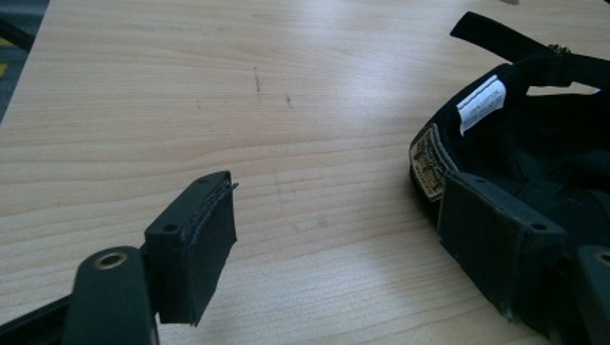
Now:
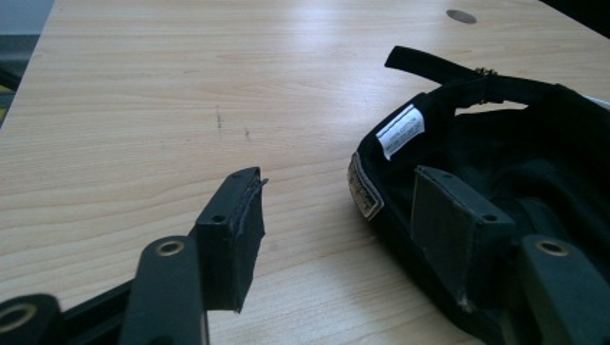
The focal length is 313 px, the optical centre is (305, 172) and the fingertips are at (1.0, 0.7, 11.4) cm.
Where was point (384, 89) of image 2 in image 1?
[429, 65]
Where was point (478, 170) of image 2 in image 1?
[534, 158]
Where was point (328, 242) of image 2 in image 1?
[380, 221]
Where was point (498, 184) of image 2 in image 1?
[552, 175]
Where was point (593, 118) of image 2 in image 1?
out of view
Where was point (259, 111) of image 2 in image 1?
[300, 77]
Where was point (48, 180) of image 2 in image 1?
[75, 133]
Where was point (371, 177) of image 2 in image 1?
[450, 152]
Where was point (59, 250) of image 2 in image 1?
[91, 210]
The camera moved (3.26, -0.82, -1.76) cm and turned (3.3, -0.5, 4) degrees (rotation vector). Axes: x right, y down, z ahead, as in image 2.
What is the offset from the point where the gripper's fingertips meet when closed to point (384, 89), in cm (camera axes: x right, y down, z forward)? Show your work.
In image 1: (429, 65)
Lens distortion: small
Without the rotation = (429, 65) rotated by (-3.3, 0.5, -4) degrees = (423, 76)
Disparity in x = 423 - 384 = 39 px
Pixels from centre = 423 - 305 = 118 px
Depth = (focal length * move right - pixels from centre * move ahead) / disparity = (313 * 3.26 - 118 * (-1.76)) / 39 = (1020.38 - (-207.68)) / 39 = 1228.06 / 39 = 31.5 cm
Right of the camera = (x - centre x) * depth / focal length = (384 - 305) * 31.5 / 313 = 8.0 cm
Down from the camera = (y - centre y) * depth / focal length = (89 - 172) * 31.5 / 313 = -8.4 cm
Offset = (right, down, depth) - fingertips = (8.0, -8.4, 31.5) - (1.0, 0.7, 11.4) = (7.0, -9.1, 20.1) cm
Would closing now pinch that exact spot? no
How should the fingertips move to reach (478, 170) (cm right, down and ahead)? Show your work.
In image 1: (534, 158)
Lens distortion: small
Without the rotation = (534, 158) rotated by (-3.3, 0.5, -4) degrees = (537, 160)
Disparity in x = 537 - 478 = 59 px
Pixels from centre = 537 - 305 = 232 px
Depth = (focal length * move right - pixels from centre * move ahead) / disparity = (313 * 3.26 - 232 * (-1.76)) / 59 = (1020.38 - (-408.32)) / 59 = 1428.7 / 59 = 24.2 cm
Right of the camera = (x - centre x) * depth / focal length = (478 - 305) * 24.2 / 313 = 13.4 cm
Down from the camera = (y - centre y) * depth / focal length = (170 - 172) * 24.2 / 313 = -0.2 cm
Offset = (right, down, depth) - fingertips = (13.4, -0.2, 24.2) - (1.0, 0.7, 11.4) = (12.4, -0.9, 12.8) cm
Would closing now pinch that exact spot? no
